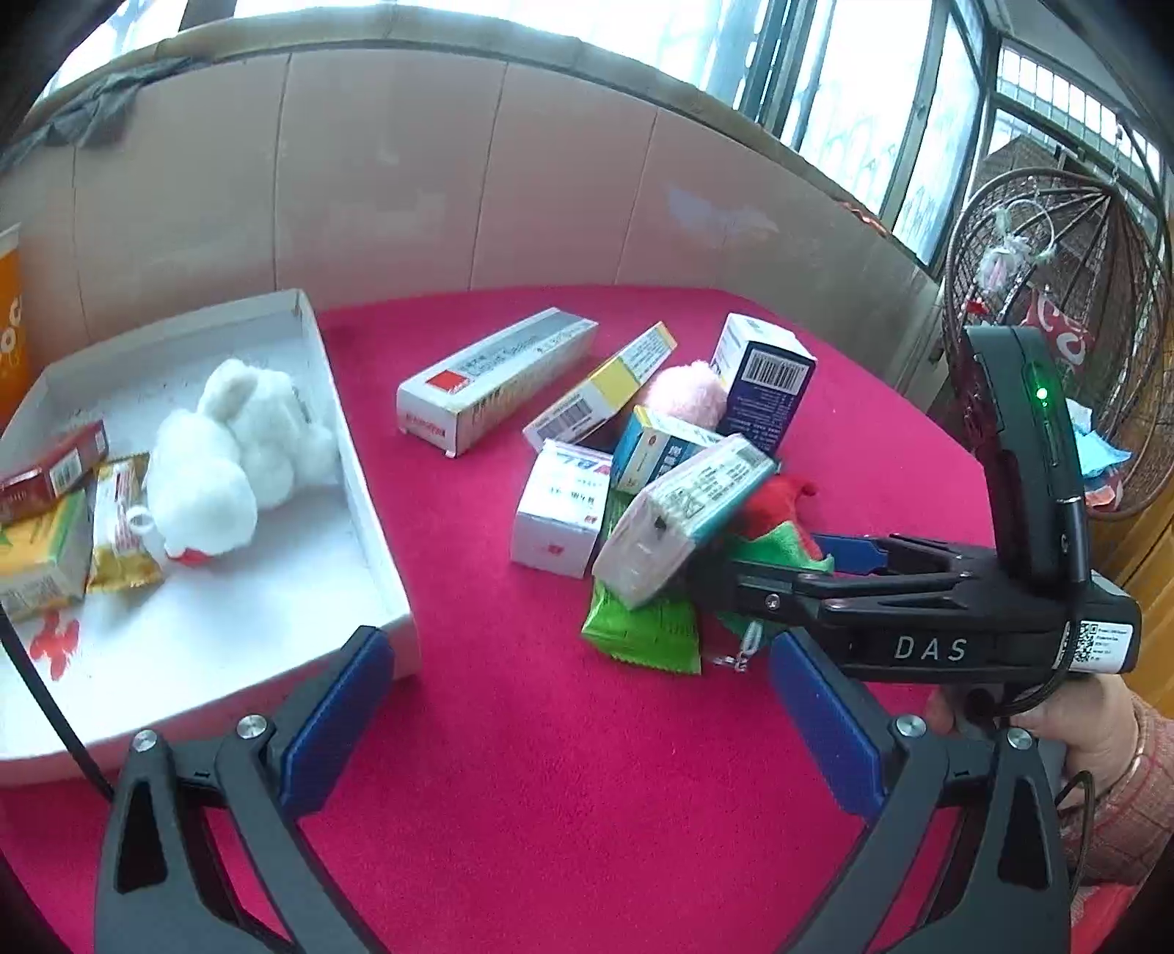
Q1. narrower than 0.4 inches, the tissue pack at pixel (682, 508)? Write 1 for yes and 0 for no.
A1. 0

Q2. How far apart are the white tray at pixel (221, 674) and the tissue pack at pixel (682, 508) in real space, point to point?
A2. Straight-line distance, the white tray at pixel (221, 674) to the tissue pack at pixel (682, 508): 6.9 inches.

Q3. Need depth of the white tray at pixel (221, 674) from the camera.
A3. By my estimate, the white tray at pixel (221, 674) is 4.6 inches from the camera.

